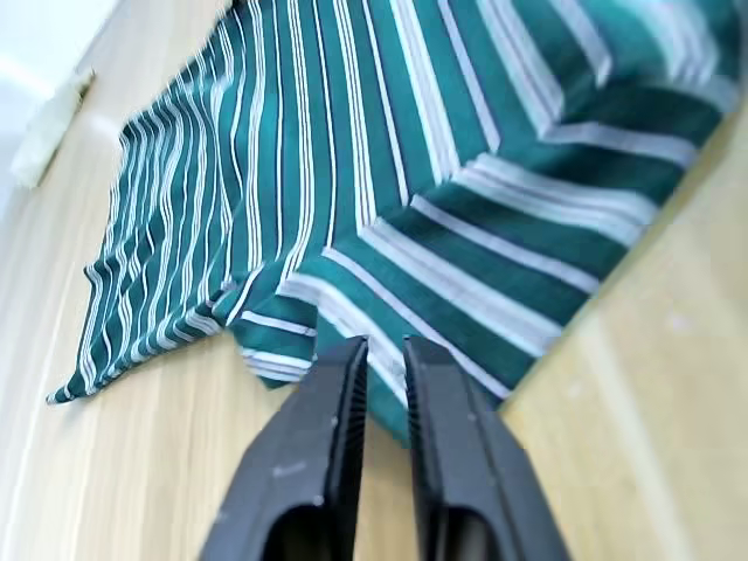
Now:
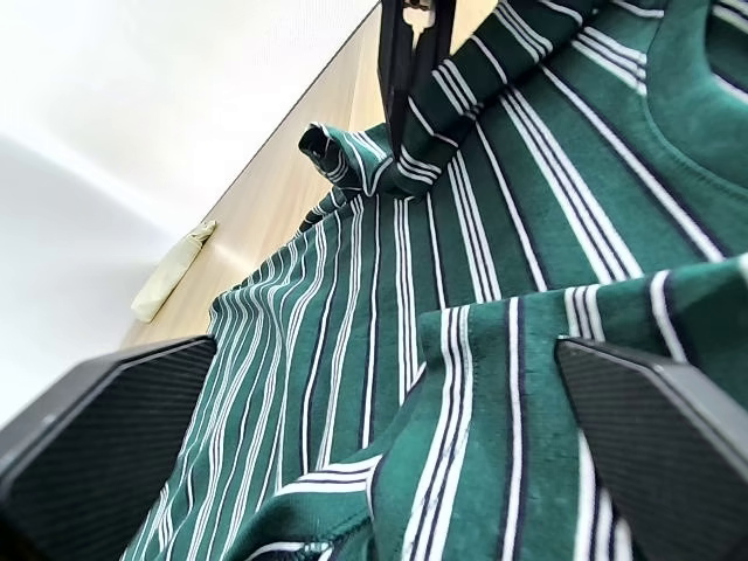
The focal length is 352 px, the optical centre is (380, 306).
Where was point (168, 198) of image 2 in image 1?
[53, 46]
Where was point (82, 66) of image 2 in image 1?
out of view
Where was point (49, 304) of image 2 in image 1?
out of view
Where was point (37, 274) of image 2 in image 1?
out of view
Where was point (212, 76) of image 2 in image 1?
out of view
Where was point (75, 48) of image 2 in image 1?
out of view
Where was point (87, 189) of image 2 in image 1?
out of view
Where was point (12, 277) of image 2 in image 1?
out of view
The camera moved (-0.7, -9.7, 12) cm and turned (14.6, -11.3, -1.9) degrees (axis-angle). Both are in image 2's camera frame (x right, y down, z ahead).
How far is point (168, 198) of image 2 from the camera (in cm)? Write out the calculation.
In image 1: (53, 46)
Lens distortion: too large to triangulate
Depth: about 82.4 cm
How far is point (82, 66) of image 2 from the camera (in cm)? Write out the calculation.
In image 1: out of view, so can't triangulate
Depth: about 63.5 cm
